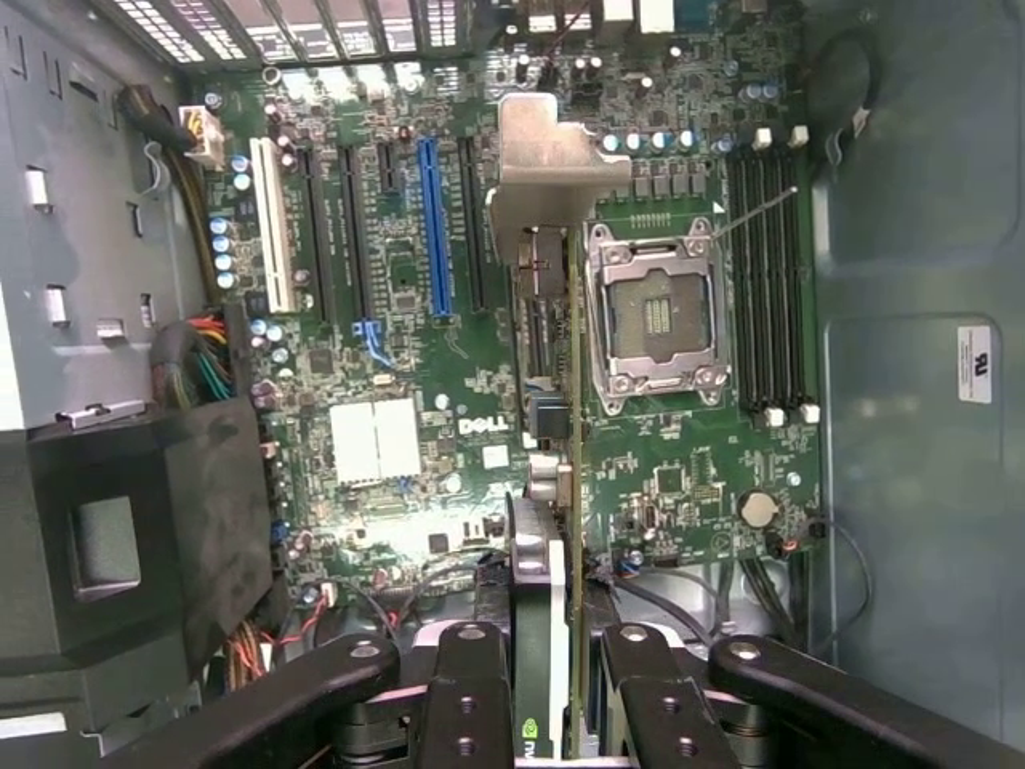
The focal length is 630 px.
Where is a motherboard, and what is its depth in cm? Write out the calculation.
Pixel: (414, 367)
Edge pixels: (249, 331), (811, 271)
Size in the image = sqrt((811 - 249)^2 + (331 - 271)^2) = 565 px
True size ≈ 30.4 cm
Distance from the camera = focal length * true size / size in the image = 630 * 30.4 / 565 = 33.9 cm
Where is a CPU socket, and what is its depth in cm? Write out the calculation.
Pixel: (657, 295)
Edge pixels: (652, 239), (662, 392)
Size in the image = sqrt((662 - 652)^2 + (392 - 239)^2) = 153 px
True size ≈ 8.3 cm
Distance from the camera = focal length * true size / size in the image = 630 * 8.3 / 153 = 34.2 cm
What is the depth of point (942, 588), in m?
0.269
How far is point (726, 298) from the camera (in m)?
0.347
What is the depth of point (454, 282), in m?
0.335
